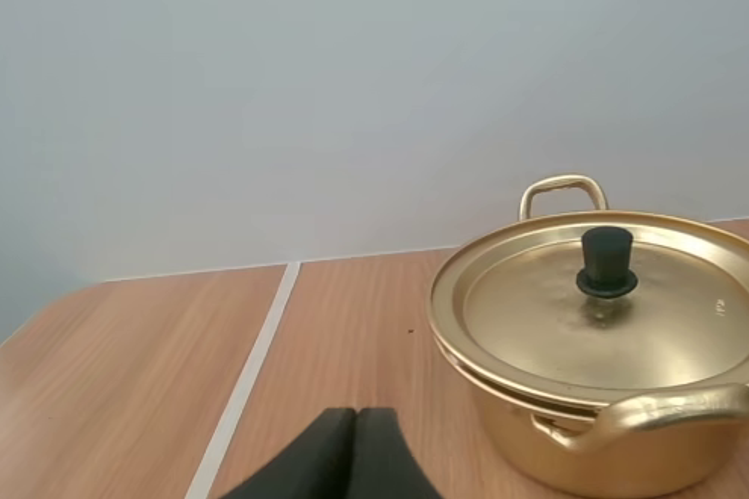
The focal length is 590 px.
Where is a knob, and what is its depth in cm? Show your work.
Location: (606, 262)
Endpoints: (606, 226), (606, 298)
Span in the image = 298 - 226 = 72 px
Real span ~ 3.3 cm
Depth = focal length * real span / span in the image = 590 * 3.3 / 72 = 27.0 cm
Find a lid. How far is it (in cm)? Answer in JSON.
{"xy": [683, 303], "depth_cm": 26.4}
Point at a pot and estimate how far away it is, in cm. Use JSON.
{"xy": [609, 463], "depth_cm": 23.7}
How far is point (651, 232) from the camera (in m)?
0.330
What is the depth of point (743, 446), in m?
0.280
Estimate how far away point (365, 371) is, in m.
0.368
